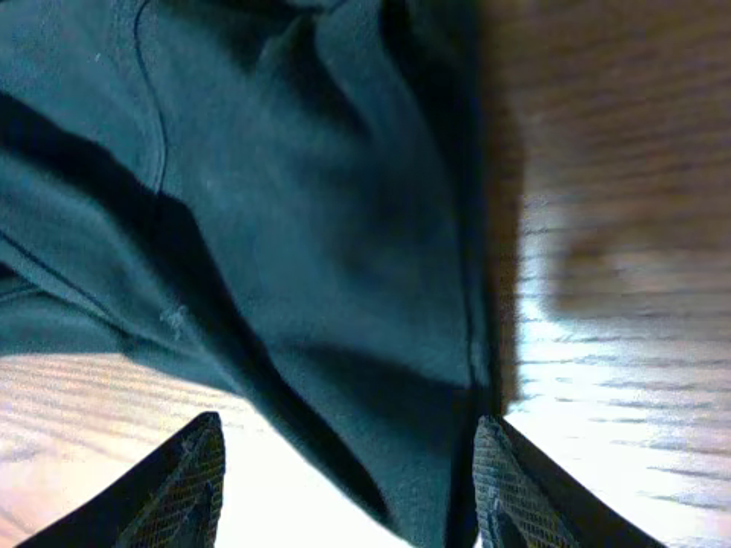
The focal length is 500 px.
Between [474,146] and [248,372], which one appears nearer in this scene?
[474,146]

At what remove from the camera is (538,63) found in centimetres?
9.9

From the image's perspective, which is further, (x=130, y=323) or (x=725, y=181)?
(x=130, y=323)

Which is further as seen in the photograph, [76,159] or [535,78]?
[76,159]

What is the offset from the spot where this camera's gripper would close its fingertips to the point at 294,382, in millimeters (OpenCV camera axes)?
(-16, -5, 38)

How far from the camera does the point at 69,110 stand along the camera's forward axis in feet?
0.465

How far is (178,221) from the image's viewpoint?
0.141m

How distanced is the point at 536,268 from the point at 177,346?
0.350 feet

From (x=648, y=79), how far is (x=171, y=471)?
10.5cm

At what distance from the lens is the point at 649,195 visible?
9.9cm

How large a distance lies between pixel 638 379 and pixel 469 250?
48 millimetres

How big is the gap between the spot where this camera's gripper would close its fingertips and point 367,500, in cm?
4.4

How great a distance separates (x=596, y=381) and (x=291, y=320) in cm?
7.7

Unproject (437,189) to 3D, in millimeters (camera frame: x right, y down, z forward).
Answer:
(16, -19, 111)

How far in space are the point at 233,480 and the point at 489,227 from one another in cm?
13.8

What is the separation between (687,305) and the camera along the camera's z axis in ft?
0.340

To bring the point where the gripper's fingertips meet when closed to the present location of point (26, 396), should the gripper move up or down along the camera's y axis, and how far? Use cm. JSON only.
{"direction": "down", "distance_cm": 2.4}

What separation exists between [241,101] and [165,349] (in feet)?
0.287

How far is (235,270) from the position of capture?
13.8cm

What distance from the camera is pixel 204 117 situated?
0.123 metres

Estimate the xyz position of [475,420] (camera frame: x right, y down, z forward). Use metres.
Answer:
(0.028, 0.037, 0.125)

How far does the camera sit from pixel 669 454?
0.116 m

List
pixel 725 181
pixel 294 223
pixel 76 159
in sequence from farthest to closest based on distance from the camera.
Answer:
pixel 76 159 → pixel 294 223 → pixel 725 181

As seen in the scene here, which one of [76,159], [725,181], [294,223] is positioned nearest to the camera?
[725,181]

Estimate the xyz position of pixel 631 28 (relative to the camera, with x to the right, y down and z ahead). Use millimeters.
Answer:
(49, -45, 91)

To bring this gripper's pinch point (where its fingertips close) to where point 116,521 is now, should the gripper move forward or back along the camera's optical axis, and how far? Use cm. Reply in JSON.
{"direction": "back", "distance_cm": 3.9}

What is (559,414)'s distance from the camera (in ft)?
0.405
